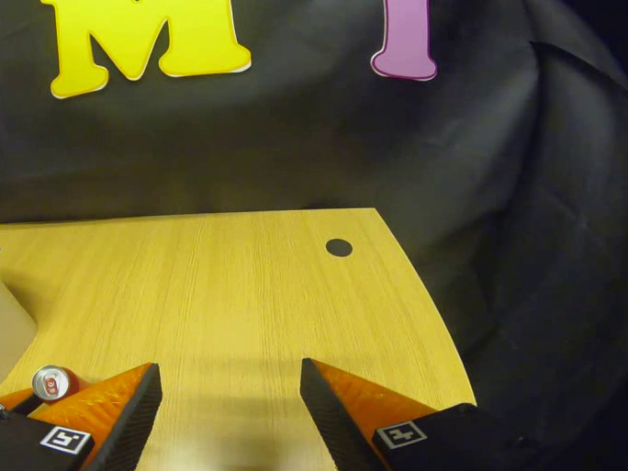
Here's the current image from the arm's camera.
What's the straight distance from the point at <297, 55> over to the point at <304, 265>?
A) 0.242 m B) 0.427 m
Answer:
B
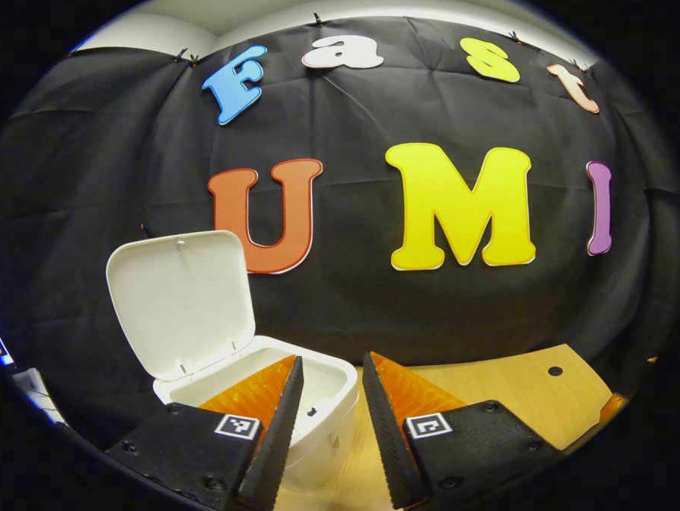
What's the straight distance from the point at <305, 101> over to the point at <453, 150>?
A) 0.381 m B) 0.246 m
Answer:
A
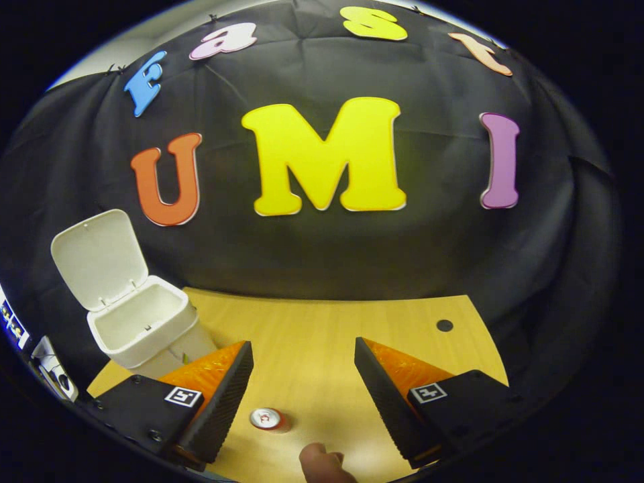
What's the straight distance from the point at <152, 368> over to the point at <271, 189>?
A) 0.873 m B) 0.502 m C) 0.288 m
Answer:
B
